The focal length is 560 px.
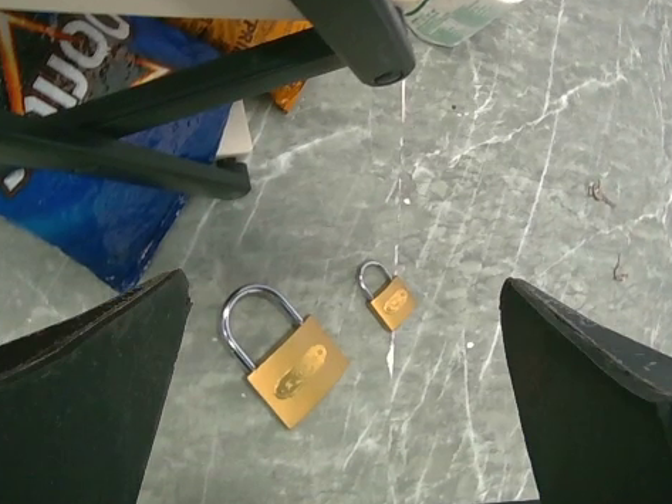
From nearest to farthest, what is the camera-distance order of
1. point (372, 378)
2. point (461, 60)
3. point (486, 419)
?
point (372, 378), point (486, 419), point (461, 60)

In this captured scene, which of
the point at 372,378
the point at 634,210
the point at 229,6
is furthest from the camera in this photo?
the point at 634,210

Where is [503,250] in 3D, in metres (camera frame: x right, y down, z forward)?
(0.167, -0.002, 0.548)

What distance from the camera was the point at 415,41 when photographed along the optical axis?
1.763ft

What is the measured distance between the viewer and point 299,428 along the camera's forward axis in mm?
418

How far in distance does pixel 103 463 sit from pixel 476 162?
1.632 feet

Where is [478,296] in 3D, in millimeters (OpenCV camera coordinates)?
(134, 41, 521)

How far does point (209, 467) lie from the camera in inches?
15.10

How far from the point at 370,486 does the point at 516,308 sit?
350 millimetres

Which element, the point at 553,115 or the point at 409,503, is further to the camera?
the point at 553,115

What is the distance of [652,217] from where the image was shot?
2.250 feet

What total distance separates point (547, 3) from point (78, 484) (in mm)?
726

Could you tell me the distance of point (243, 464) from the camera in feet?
1.295

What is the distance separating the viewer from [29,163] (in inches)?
9.35

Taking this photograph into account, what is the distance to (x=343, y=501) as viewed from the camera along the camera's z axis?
42.4 cm

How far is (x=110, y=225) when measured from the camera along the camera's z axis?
346 millimetres

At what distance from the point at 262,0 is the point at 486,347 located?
409 mm

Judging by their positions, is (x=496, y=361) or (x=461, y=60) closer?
(x=496, y=361)

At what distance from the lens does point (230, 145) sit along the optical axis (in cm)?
39.6

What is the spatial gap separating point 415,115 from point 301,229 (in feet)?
0.558

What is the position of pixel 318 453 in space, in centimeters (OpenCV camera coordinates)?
(-1.2, 14.9, 42.2)

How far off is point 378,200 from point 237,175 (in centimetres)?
14.0

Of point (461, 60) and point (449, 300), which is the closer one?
point (449, 300)
